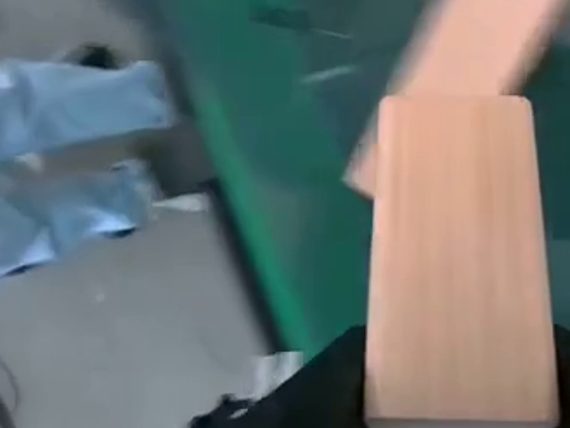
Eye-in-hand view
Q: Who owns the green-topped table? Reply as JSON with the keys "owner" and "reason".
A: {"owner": null, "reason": "The photo can't show who owns the table."}
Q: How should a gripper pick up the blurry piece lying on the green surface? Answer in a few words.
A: Grip it across its narrow sides.
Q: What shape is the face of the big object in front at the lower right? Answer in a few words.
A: A long rectangle with rounded corners.
Q: Roughly how far is the tan bar located at (459, 265) from point (307, 182) in the actual scene? No need to be exact. Tell me briefly.
A: That's roughly 13 centimetres.
Q: Is point (330, 423) nearer the camera than point (307, 182), or is it the reverse? Tell me briefly.
A: Point (330, 423), it seems.
Q: Which is further off, point (222, 18) or the tan bar located at (459, 265)? Tell me briefly.
A: It would be point (222, 18).
Q: Point (368, 239) or point (402, 276): which one is nearer the camera? Tell me briefly.
A: Point (402, 276), I think.
